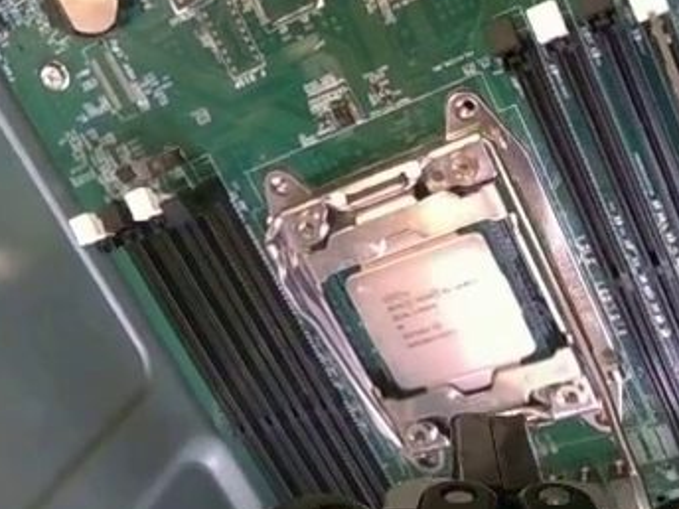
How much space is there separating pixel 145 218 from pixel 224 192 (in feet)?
0.07

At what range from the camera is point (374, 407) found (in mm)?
232

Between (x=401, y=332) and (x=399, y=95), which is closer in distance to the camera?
(x=399, y=95)

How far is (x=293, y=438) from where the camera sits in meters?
0.25

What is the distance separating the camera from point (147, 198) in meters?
0.21

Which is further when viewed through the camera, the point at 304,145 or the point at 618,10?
the point at 304,145

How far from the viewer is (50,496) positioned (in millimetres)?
206

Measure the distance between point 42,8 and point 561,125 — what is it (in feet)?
0.45

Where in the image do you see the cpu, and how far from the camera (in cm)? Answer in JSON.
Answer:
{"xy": [437, 314], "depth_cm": 20.7}

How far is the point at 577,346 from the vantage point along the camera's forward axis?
20.2 cm

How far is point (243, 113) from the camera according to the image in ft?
0.69

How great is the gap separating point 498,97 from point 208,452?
5.92 inches

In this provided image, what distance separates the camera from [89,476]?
218 mm

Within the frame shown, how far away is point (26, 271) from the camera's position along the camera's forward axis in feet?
0.72

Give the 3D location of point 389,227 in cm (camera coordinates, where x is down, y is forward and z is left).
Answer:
(-0.7, 20.1, -1.3)

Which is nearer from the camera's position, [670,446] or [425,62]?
[425,62]

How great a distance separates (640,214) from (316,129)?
85 millimetres

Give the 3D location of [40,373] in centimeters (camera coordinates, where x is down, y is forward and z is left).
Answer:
(3.1, 21.4, 7.7)
